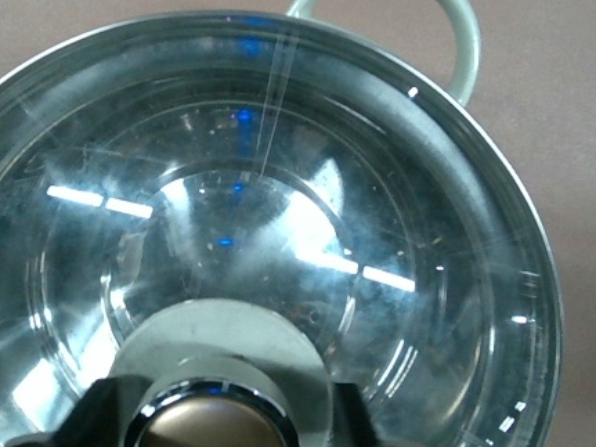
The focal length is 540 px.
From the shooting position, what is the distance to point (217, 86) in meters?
0.198

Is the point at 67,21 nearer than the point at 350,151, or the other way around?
the point at 350,151

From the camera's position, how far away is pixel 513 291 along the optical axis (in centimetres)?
19.9

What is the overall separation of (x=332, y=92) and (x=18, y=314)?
0.504 feet

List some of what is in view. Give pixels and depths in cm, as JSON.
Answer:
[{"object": "lid", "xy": [228, 201], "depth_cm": 24.2}]

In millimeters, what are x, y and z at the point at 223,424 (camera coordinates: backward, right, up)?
(-132, -19, -50)

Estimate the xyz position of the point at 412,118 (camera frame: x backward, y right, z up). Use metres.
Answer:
(-0.192, 0.040, 0.037)

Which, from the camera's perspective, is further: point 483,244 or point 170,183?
point 170,183

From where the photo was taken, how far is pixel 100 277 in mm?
232

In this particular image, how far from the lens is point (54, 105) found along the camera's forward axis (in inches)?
7.12

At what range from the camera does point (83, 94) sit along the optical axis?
18.2 cm

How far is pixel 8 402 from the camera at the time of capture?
20.7cm

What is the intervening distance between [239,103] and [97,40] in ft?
0.194

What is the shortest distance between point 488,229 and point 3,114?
17.4 centimetres

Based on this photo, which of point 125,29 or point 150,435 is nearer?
point 150,435

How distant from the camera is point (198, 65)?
18.6 centimetres

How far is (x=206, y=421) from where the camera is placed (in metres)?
0.131

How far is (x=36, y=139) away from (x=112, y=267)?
0.070 m
